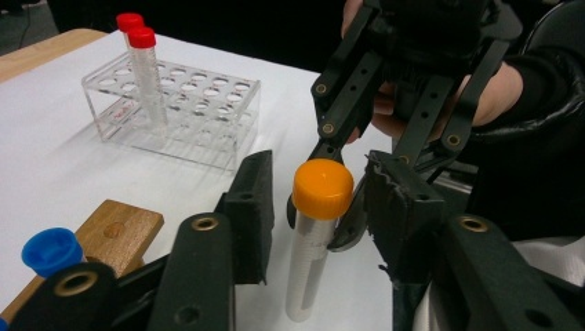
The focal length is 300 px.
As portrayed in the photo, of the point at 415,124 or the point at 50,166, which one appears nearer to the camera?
the point at 415,124

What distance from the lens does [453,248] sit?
2.56 inches

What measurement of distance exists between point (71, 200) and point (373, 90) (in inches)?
10.74

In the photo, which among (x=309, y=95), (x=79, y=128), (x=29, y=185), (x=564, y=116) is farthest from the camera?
(x=309, y=95)

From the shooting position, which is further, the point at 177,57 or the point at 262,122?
the point at 177,57

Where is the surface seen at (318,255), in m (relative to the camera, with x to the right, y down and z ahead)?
(0.011, 0.040, 0.132)

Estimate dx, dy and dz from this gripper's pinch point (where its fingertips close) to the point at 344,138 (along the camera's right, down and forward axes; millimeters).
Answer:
(16, -21, 37)

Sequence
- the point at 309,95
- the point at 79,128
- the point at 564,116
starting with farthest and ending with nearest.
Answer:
the point at 309,95 → the point at 79,128 → the point at 564,116

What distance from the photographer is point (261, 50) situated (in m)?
0.975

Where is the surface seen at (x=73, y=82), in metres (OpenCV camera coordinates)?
(-0.295, -0.113, 0.400)

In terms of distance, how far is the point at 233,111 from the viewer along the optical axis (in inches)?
11.20

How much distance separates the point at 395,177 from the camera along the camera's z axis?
3.26 inches

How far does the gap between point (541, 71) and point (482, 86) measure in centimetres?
16.9

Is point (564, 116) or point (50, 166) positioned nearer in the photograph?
point (564, 116)

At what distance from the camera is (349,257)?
0.868 feet

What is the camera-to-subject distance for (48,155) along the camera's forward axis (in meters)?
0.300

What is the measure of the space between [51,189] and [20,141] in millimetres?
87

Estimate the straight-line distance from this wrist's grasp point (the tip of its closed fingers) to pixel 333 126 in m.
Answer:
0.040

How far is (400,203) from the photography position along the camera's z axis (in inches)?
2.97

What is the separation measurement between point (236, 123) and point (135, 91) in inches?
4.11

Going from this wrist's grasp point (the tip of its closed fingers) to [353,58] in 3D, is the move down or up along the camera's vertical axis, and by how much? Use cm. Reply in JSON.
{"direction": "up", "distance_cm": 6.3}

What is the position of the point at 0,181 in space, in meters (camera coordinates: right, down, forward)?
(-0.264, 0.014, 0.270)

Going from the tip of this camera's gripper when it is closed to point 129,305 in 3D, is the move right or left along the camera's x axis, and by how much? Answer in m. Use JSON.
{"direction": "left", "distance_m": 0.043}

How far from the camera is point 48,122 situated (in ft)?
1.103

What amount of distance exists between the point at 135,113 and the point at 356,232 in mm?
310

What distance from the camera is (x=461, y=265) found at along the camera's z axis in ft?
0.198

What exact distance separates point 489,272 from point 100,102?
43.6 cm
